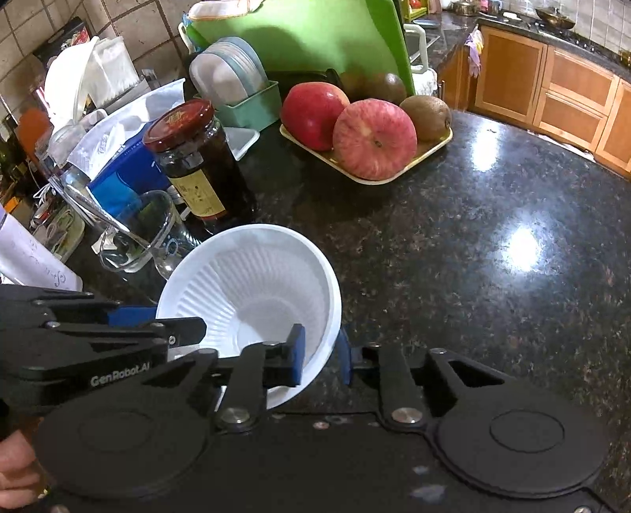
Prompt: From this vantage point, how far off is the spot at pixel x=336, y=168?
A) 29.7 centimetres
B) 12.3 centimetres
C) 7.9 centimetres
D) 19.1 centimetres
Response: A) 29.7 centimetres

Prompt: Depth to the spot at pixel x=413, y=70, please.
A) 17.1 centimetres
B) 42.7 centimetres
C) 27.1 centimetres
Response: B) 42.7 centimetres

Prompt: What's the z-distance of the spot at pixel x=446, y=162 from the camera?
A) 153.2 centimetres
B) 88.0 centimetres
C) 29.1 centimetres
D) 50.6 centimetres
Response: C) 29.1 centimetres

Prompt: What's the depth to the spot at pixel x=497, y=308?
A) 37.3 centimetres
B) 10.5 centimetres
C) 19.7 centimetres
Response: C) 19.7 centimetres

Prompt: Find the distance between the spot at pixel x=332, y=99 and the camera.
A) 5.1 centimetres
B) 8.9 centimetres
C) 15.5 centimetres
D) 26.9 centimetres
Response: D) 26.9 centimetres

Prompt: Depth to the spot at pixel x=409, y=317, please.
A) 12.1 centimetres
B) 21.1 centimetres
Response: B) 21.1 centimetres

